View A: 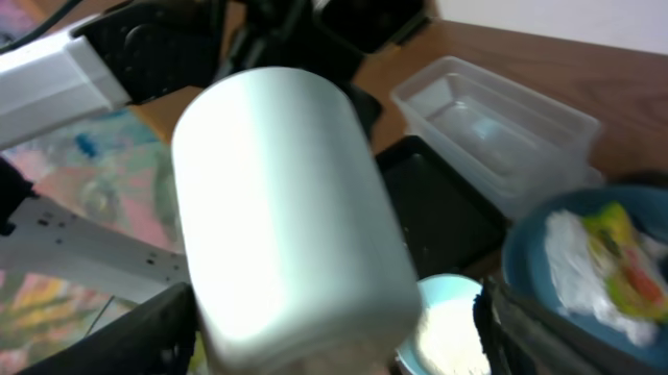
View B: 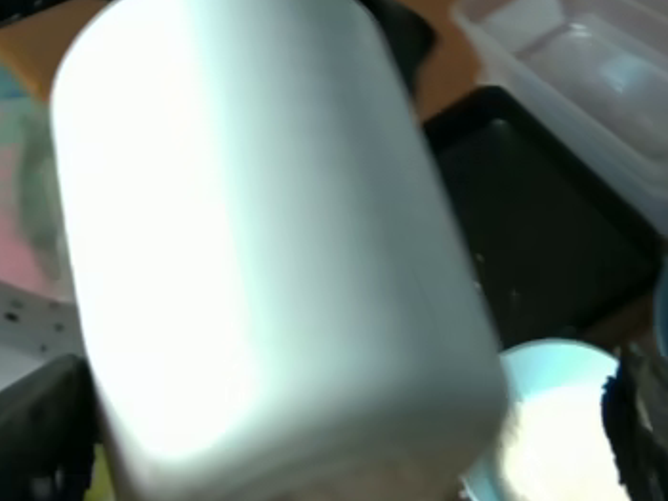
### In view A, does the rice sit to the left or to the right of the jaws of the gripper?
right

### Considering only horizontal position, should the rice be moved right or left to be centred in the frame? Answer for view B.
left

